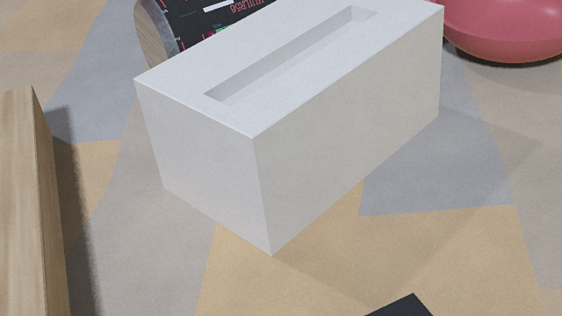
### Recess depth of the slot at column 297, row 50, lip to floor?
0.007 meters

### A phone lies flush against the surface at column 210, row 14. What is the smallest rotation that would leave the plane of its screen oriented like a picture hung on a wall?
41 degrees

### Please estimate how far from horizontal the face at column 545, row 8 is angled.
43 degrees

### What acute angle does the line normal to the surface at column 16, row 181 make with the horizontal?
90 degrees

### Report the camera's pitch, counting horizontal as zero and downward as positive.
38 degrees

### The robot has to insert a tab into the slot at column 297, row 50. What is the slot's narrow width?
0.014 meters

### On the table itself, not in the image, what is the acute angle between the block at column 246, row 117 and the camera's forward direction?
48 degrees

